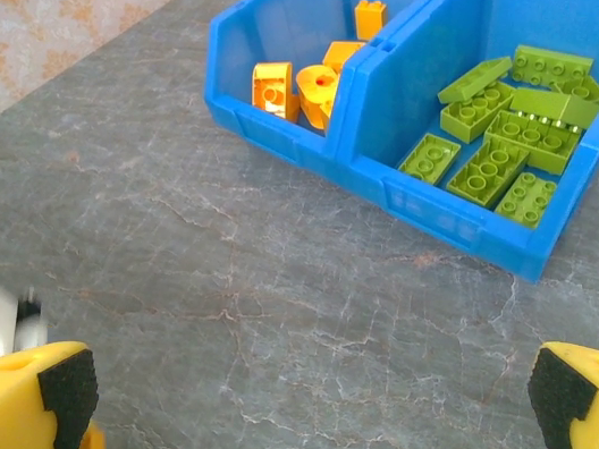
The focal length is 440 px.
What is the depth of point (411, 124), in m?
0.368
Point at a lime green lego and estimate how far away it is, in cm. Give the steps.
Location: (433, 155)
Opposite edges: (413, 149), (449, 167)
Size in pixels = √((449 - 413)² + (167 - 149)²) = 40 px
Real size ≈ 3.4 cm
Distance from the camera = focal length · real size / size in pixels = 440 · 3.4 / 40 = 37.4 cm
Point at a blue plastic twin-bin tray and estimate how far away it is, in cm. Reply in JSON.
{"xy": [466, 1], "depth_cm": 35.7}
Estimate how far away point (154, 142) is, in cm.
46.3
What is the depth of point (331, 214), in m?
0.364
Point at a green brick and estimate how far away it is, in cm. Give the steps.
Location: (496, 163)
Opposite edges: (471, 157), (507, 186)
Size in pixels = √((507 - 471)² + (186 - 157)²) = 46 px
Real size ≈ 3.6 cm
Distance from the camera = focal length · real size / size in pixels = 440 · 3.6 / 46 = 34.4 cm
